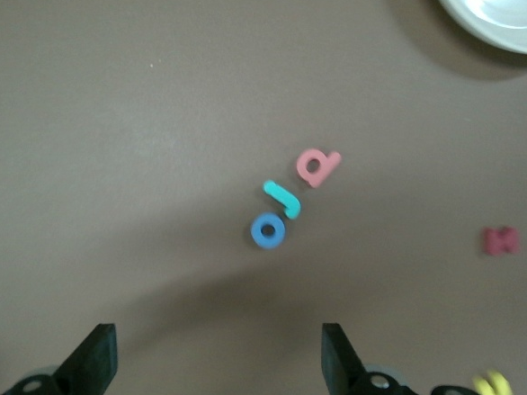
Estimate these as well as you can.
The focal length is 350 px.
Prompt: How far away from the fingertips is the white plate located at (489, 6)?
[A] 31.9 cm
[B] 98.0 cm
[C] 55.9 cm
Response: A

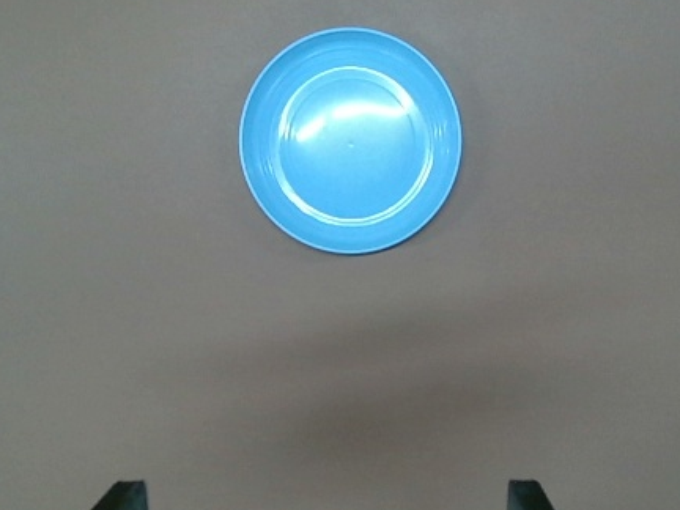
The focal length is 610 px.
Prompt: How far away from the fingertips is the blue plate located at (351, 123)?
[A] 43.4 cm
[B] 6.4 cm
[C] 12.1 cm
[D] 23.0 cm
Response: A

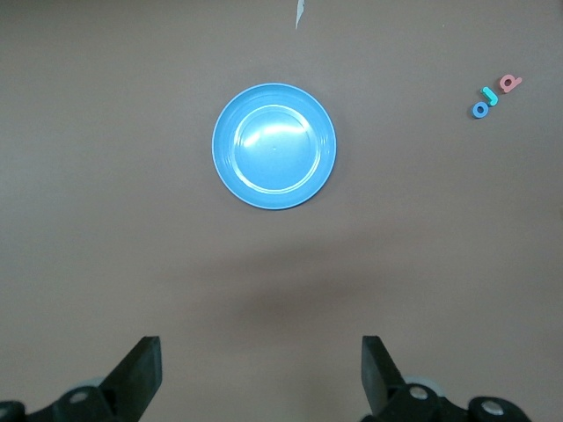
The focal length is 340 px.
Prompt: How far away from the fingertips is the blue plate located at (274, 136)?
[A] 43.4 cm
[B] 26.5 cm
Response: A

